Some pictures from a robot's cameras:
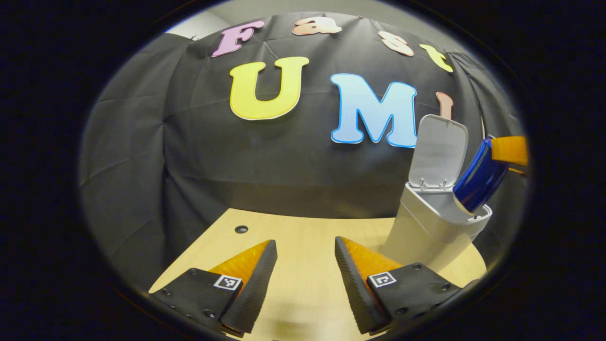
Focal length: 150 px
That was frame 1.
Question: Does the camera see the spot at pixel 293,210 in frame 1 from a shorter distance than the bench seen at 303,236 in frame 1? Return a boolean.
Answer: False

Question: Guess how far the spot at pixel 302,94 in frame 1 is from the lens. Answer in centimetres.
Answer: 49.0 cm.

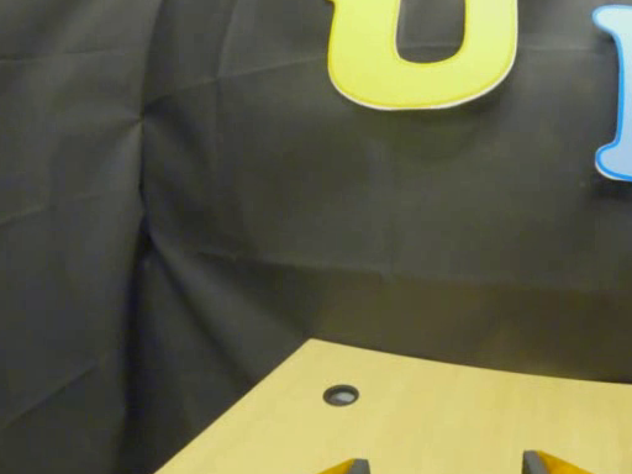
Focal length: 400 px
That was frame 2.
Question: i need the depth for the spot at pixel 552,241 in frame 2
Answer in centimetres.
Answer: 48.0 cm.

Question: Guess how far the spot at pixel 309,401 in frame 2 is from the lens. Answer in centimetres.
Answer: 58.3 cm.

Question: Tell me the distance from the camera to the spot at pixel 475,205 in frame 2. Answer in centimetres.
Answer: 52.9 cm.

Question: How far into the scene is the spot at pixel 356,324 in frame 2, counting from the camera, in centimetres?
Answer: 69.0 cm.

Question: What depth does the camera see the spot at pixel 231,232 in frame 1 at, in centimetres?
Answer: 53.1 cm.

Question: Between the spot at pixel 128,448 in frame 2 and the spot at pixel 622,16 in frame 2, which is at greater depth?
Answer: The spot at pixel 128,448 in frame 2.

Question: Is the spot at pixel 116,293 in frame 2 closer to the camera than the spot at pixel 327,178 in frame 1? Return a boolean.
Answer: False

